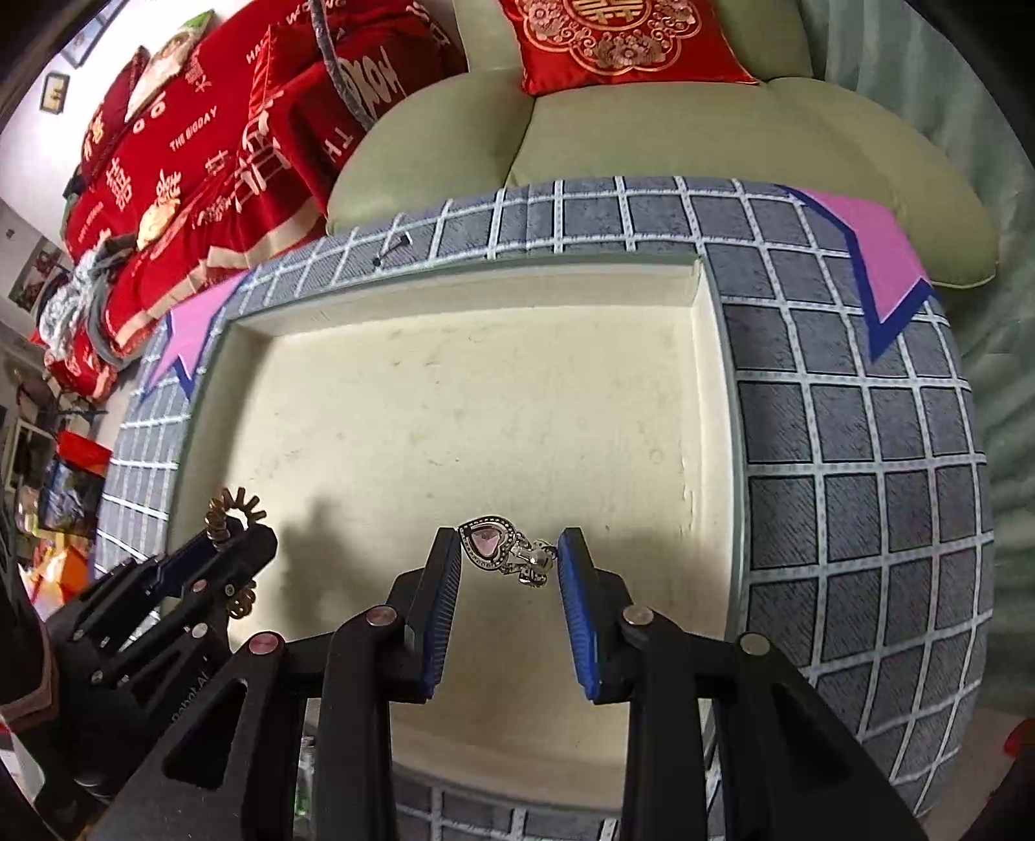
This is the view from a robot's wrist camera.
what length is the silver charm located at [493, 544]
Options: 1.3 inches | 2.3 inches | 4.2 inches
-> 1.3 inches
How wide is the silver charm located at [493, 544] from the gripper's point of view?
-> 0.6 inches
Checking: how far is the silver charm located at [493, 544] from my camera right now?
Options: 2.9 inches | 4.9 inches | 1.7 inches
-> 4.9 inches
